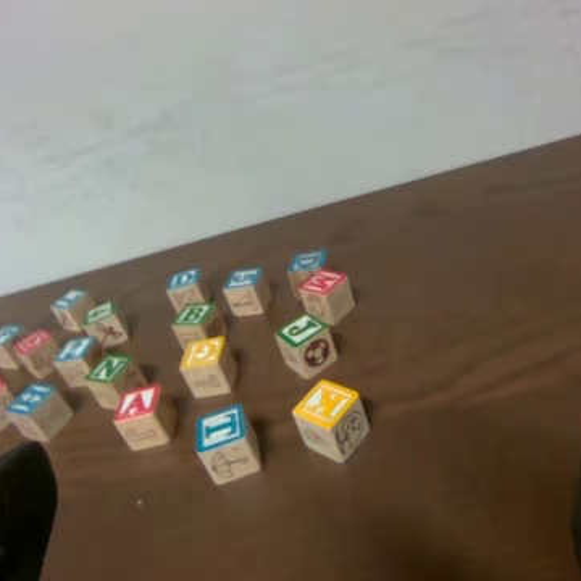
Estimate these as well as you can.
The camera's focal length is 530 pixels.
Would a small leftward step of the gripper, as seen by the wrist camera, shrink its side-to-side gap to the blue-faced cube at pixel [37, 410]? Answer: yes
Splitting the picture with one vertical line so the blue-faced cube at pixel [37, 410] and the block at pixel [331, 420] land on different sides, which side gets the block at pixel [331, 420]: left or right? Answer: right
